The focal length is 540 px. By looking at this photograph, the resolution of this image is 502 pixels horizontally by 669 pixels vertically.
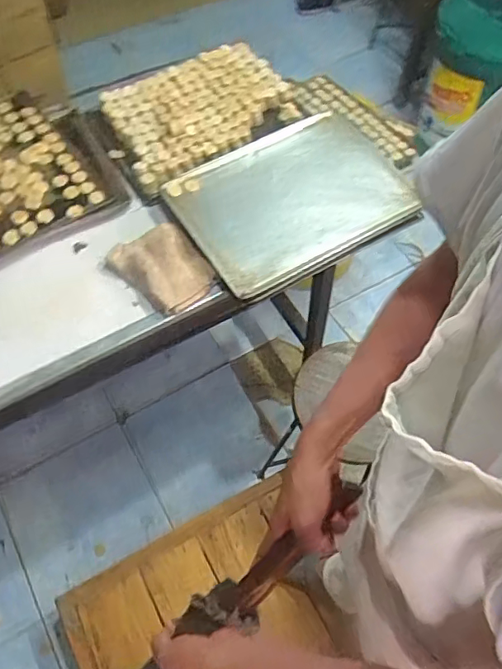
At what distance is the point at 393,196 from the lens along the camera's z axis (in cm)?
110.8

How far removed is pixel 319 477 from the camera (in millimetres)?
576

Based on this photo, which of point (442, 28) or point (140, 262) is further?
point (442, 28)

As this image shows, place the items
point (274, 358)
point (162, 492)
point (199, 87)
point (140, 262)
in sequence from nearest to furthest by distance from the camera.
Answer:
point (140, 262) → point (199, 87) → point (162, 492) → point (274, 358)

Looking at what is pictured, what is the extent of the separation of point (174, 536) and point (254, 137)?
3.336 ft

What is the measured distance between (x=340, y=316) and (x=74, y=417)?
0.997 meters

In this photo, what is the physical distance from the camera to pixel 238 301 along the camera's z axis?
101.0cm

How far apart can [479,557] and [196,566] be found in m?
1.255

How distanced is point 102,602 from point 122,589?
5.5 cm

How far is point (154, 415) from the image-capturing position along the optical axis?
1757 millimetres

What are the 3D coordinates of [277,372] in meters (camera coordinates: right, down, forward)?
(0.090, 0.129, 1.851)

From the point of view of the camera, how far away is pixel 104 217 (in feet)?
3.756

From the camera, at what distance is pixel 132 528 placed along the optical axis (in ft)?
5.299

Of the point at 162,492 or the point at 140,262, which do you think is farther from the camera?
the point at 162,492

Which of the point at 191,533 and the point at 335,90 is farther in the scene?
the point at 335,90

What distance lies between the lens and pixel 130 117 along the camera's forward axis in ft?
4.164

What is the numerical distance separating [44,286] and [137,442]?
2.558ft

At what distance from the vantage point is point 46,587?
1.498 m

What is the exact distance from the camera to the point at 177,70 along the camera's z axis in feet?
4.380

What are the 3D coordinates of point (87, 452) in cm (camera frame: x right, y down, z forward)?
(-50.9, 36.7, 167.8)

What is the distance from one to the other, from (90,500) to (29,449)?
9.47 inches

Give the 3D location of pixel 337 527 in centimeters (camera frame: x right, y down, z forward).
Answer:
(9.7, 21.6, 60.3)

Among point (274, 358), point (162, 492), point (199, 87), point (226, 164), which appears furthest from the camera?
point (274, 358)
